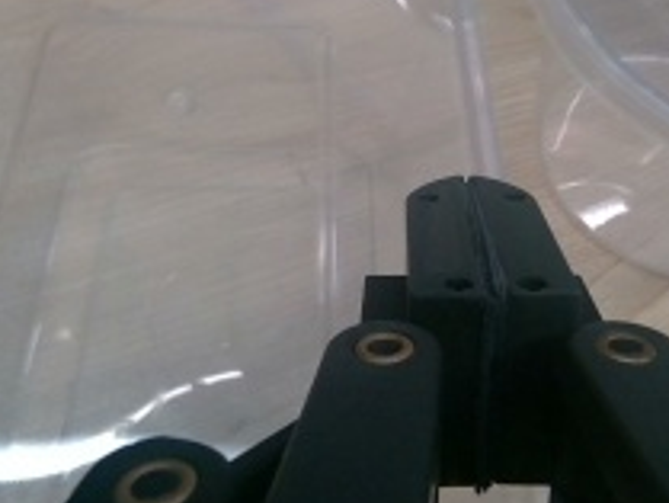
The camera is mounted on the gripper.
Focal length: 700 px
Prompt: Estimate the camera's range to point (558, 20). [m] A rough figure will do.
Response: 0.14 m

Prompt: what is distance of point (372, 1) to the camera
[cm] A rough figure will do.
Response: 23 cm

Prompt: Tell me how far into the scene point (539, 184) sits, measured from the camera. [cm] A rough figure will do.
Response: 20 cm

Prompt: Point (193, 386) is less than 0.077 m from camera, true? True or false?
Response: false

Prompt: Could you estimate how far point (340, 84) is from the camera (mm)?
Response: 214 mm

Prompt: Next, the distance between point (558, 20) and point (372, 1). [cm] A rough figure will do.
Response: 11 cm

